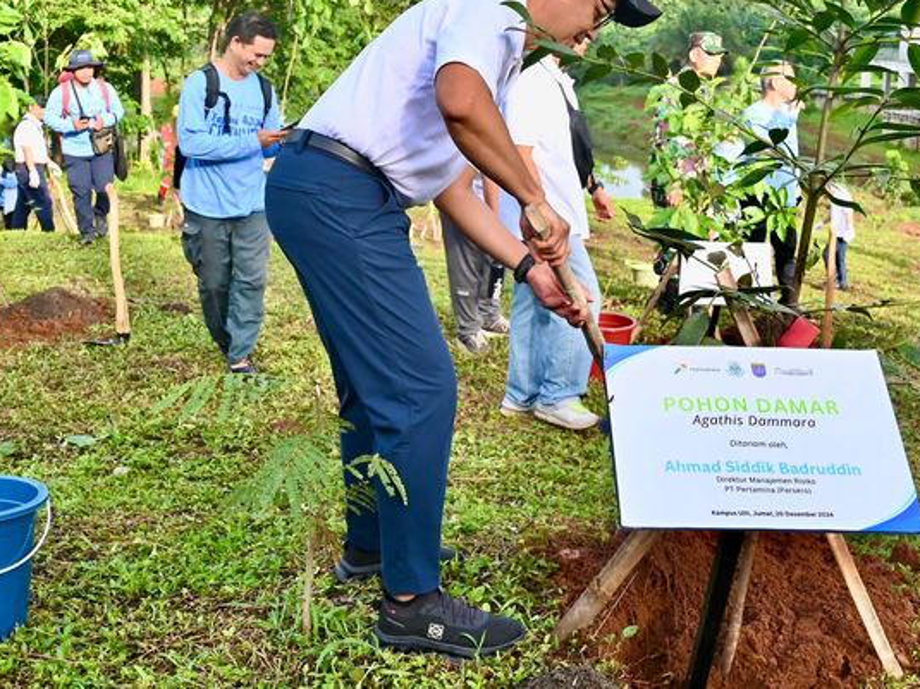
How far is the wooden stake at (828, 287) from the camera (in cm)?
296.5
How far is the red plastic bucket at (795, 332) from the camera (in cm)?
312.7
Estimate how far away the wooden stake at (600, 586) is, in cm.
296.7
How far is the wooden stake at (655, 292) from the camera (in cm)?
406.1
